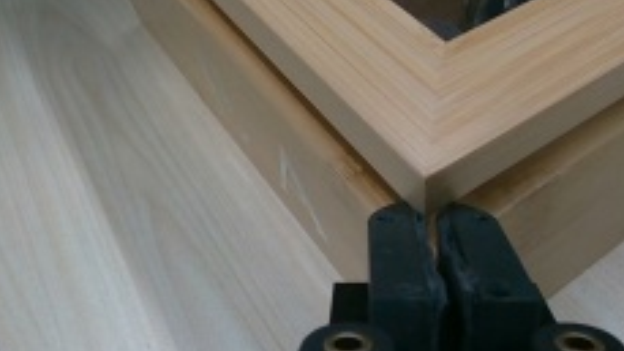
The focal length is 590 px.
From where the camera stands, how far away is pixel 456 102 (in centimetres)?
9.4

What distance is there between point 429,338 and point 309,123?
0.223ft

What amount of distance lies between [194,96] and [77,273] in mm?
90

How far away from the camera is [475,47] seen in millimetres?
102

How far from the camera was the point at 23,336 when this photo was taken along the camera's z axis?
208 millimetres

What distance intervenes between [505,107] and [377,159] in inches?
0.87

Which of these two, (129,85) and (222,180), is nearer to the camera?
(222,180)

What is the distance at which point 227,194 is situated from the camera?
229mm

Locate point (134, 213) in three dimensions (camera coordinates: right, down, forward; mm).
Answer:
(-66, 15, 232)

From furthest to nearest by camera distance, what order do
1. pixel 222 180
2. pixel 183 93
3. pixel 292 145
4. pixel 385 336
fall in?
pixel 183 93, pixel 222 180, pixel 292 145, pixel 385 336

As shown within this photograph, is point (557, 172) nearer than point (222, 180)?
Yes

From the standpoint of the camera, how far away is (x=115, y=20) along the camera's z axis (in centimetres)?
31.1

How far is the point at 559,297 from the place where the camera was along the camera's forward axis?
0.178m

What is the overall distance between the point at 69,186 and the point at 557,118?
205 millimetres

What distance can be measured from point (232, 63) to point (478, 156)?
0.094 metres

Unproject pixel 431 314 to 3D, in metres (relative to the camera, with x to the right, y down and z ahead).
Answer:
(0.015, 0.017, 0.072)

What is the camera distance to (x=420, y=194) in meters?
0.091

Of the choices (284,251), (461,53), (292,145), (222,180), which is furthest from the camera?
(222,180)

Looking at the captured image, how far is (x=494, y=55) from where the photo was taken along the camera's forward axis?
0.100 m

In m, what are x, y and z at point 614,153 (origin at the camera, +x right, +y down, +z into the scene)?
(0.065, -0.005, 0.121)

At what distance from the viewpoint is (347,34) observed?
0.365ft

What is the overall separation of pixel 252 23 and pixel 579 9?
0.067 metres

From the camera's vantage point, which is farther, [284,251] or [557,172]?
[284,251]
